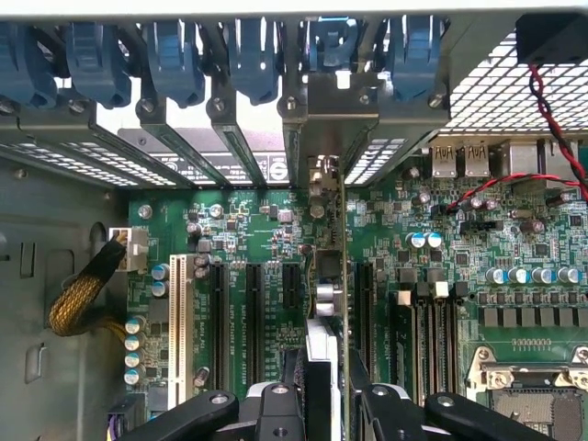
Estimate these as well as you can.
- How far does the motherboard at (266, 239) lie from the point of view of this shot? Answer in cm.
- around 21.1 centimeters
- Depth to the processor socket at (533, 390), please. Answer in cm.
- around 20.0 centimeters
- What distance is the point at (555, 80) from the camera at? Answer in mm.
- around 120 millimeters
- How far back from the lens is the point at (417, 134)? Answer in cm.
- around 11.3 centimeters
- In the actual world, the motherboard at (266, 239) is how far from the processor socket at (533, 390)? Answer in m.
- around 0.172 meters
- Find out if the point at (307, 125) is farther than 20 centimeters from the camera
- nope
